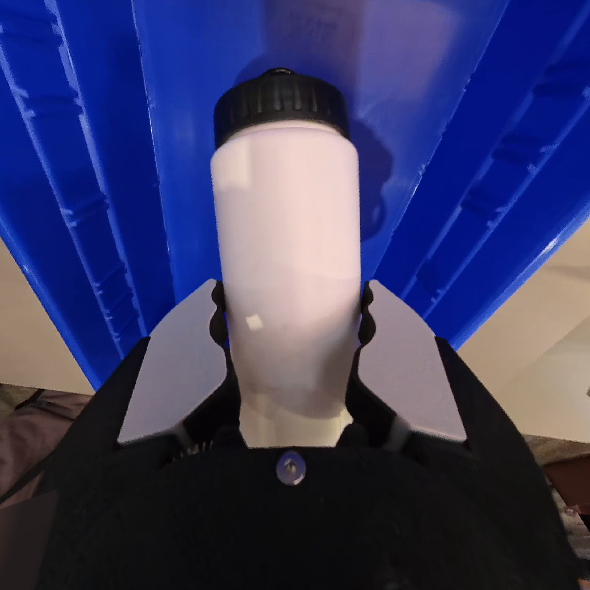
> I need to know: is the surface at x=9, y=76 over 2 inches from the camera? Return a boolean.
true
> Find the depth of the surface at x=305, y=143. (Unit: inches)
3.6
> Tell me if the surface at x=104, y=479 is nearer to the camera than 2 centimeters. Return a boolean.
false
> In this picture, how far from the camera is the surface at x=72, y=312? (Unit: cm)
14.2
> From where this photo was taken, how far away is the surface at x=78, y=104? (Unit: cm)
11.4
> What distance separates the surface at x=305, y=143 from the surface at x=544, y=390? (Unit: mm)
486
